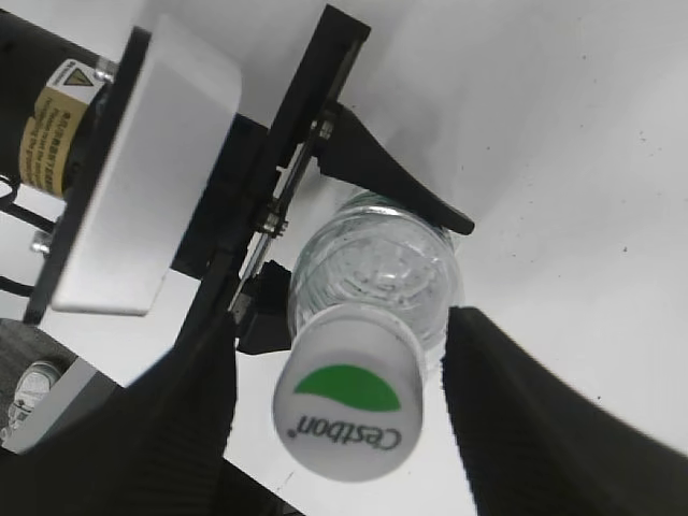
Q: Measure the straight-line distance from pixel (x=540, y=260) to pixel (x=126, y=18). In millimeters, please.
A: About 249 mm
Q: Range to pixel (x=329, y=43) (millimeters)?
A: About 187 mm
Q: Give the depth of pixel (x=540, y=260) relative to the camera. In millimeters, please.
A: About 273 mm
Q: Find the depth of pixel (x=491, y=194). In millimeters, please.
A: About 270 mm
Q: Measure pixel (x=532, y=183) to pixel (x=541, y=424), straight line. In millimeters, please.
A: About 209 mm
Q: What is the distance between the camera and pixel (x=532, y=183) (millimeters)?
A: About 266 mm
